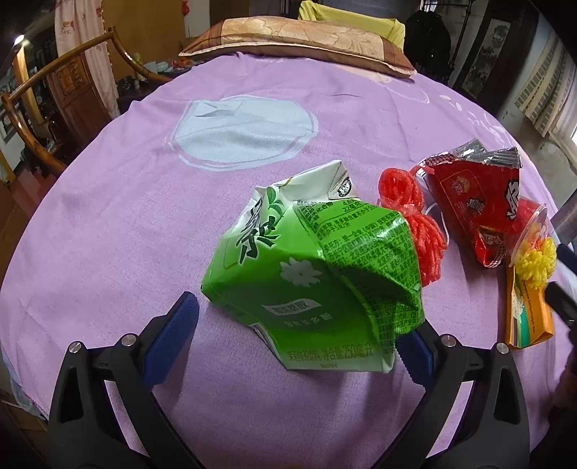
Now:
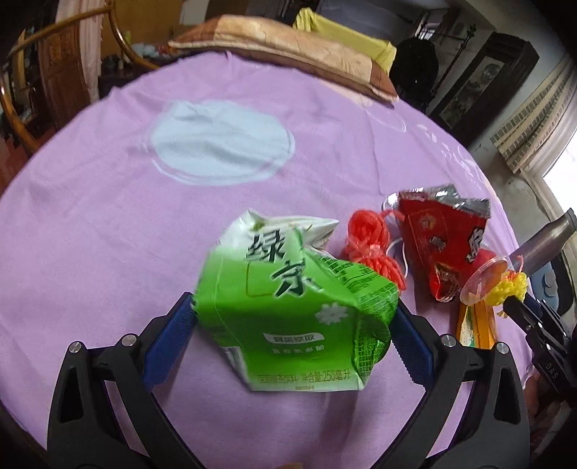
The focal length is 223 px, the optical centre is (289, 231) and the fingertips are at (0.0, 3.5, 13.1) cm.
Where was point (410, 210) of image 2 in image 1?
[441, 176]
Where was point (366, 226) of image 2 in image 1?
[397, 185]
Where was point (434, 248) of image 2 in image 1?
[473, 212]
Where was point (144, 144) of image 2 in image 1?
[169, 143]
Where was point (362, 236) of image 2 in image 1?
[394, 196]
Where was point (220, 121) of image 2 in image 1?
[240, 112]
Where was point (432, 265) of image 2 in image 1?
[475, 230]
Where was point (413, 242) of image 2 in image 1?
[451, 209]
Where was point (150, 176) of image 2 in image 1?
[178, 170]
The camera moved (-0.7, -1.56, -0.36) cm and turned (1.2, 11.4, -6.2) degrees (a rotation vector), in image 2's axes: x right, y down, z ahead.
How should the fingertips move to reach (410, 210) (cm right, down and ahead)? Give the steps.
Same point in image 1: (441, 176)
Lens distortion: too large to triangulate
Estimated depth: about 16.4 cm
Right of the camera: about 10.0 cm
Down from the camera: about -1.7 cm
From the fingertips = (right, down, depth) - fingertips = (10.0, -1.7, 16.4) - (0.0, 3.5, 13.1) = (10.0, -5.2, 3.3) cm
Is that point where the fingertips would close? no
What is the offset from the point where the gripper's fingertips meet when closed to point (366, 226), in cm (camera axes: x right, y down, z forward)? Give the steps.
Same point in image 1: (397, 185)
Lens distortion: too large to triangulate
Estimated depth: about 13.6 cm
Right of the camera: about 4.9 cm
Down from the camera: about -0.3 cm
From the fingertips = (right, down, depth) - fingertips = (4.9, -0.3, 13.6) - (0.0, 3.5, 13.1) = (4.9, -3.8, 0.5) cm
Is that point where the fingertips would close? no
